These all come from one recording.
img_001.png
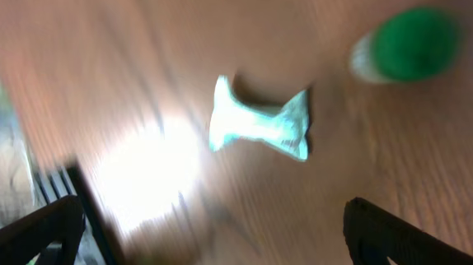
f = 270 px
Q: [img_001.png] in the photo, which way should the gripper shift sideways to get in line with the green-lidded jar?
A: right
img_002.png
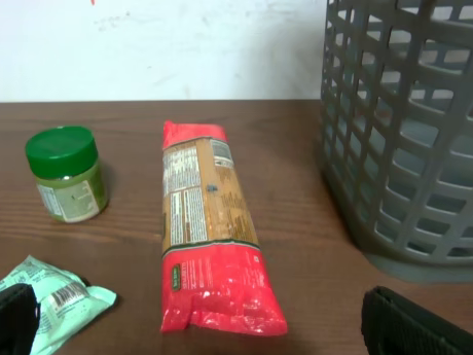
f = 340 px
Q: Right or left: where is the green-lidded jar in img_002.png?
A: left
